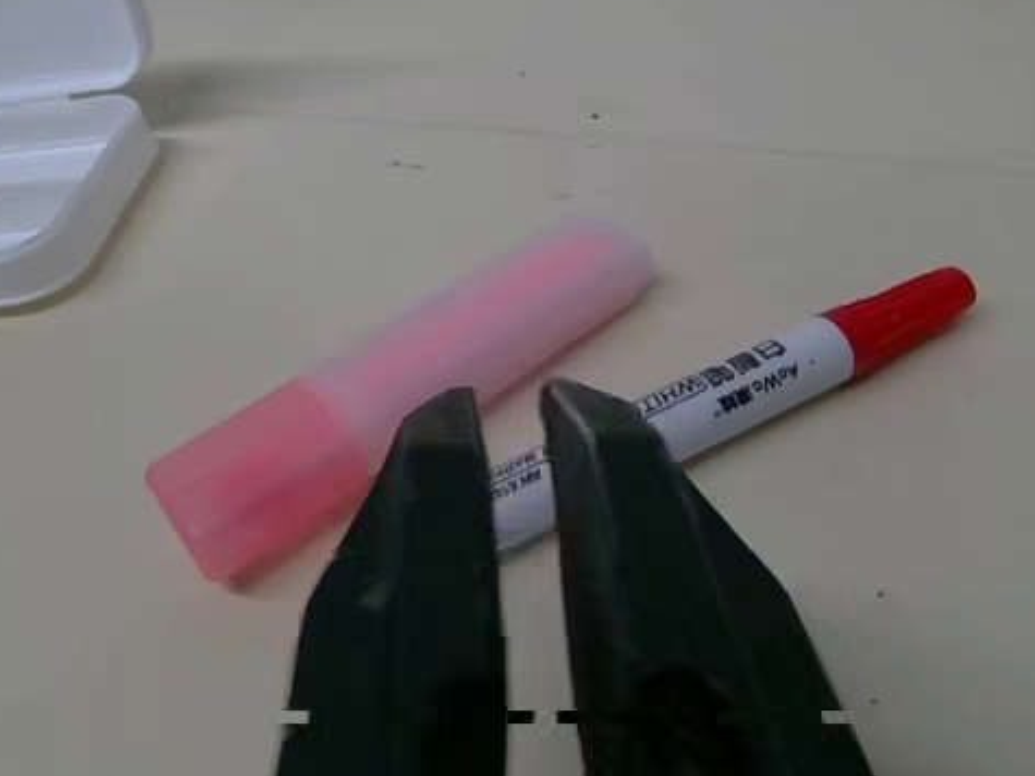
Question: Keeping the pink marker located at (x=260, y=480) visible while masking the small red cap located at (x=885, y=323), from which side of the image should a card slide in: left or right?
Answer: right

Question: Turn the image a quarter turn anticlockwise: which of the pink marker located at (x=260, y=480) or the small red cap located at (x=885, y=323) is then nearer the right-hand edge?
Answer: the pink marker

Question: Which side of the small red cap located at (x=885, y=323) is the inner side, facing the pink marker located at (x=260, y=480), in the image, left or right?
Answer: left

